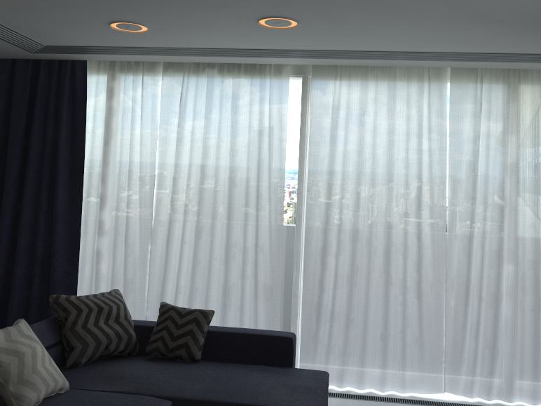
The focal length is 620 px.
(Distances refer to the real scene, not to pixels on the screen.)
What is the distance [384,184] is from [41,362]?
2.78m

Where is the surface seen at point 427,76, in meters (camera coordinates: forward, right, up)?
(4.87, 1.27, 1.01)

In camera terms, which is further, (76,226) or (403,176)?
(76,226)

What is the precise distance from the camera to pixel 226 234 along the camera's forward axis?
5.15 metres

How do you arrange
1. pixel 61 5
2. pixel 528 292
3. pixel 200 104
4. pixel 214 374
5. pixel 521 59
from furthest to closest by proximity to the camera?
pixel 200 104
pixel 528 292
pixel 521 59
pixel 214 374
pixel 61 5

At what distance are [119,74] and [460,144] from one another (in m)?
2.94

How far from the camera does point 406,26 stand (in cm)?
371

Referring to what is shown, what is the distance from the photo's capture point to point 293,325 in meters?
5.17

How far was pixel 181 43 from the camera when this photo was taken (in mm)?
4468

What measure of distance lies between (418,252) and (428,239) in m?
0.14

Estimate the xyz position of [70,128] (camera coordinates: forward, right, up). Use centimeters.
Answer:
(533, -172, 64)

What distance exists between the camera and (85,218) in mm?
5336

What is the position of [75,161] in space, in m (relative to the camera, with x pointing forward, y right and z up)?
(5.30, -1.66, 0.35)

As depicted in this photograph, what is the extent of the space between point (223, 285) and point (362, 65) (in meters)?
2.11

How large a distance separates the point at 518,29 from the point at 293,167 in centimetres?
217

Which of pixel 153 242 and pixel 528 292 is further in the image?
pixel 153 242

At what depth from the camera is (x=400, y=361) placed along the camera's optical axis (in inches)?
194

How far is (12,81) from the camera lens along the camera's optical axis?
17.8ft

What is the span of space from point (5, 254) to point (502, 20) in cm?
431

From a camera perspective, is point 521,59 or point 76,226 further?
point 76,226

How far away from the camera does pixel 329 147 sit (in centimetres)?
499

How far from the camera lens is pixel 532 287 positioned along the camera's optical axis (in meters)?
4.75

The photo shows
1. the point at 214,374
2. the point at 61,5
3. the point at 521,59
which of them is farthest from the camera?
the point at 521,59
